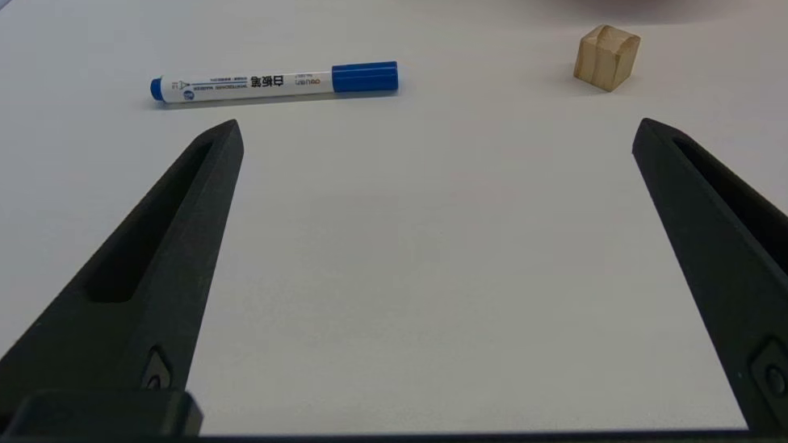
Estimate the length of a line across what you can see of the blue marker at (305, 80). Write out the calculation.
True size ≈ 14.3 cm
Endpoints: (151, 89), (397, 75)
Apparent size = √((397 − 151)² + (89 − 75)²) = 246 px
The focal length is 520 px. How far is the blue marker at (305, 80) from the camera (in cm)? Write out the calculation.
Depth = focal length × true size ÷ apparent size = 520 × 14.3 ÷ 246 = 30.2 cm
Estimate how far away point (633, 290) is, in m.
0.201
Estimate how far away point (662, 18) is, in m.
0.358
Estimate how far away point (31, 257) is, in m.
0.228
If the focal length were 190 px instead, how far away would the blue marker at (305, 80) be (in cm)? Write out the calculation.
Depth = focal length × true size ÷ apparent size = 190 × 14.3 ÷ 246 = 11.0 cm
